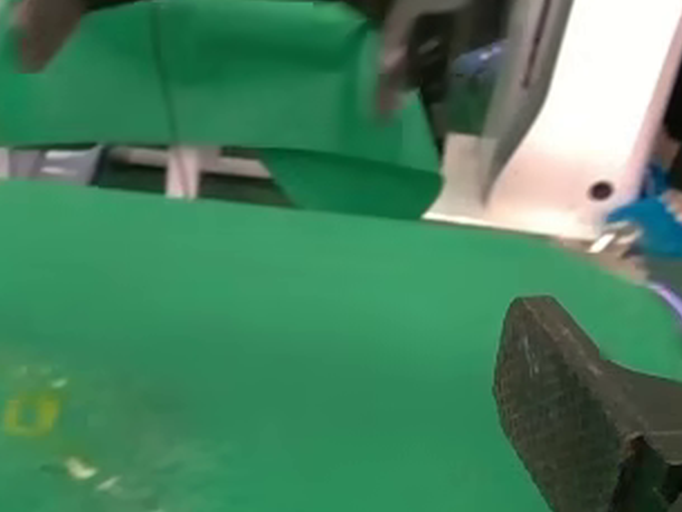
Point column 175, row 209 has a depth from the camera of 0.796 m.
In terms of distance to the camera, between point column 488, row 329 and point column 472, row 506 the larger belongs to point column 488, row 329.
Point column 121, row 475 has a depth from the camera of 0.541 m.
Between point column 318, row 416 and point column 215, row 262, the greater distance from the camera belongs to point column 215, row 262.
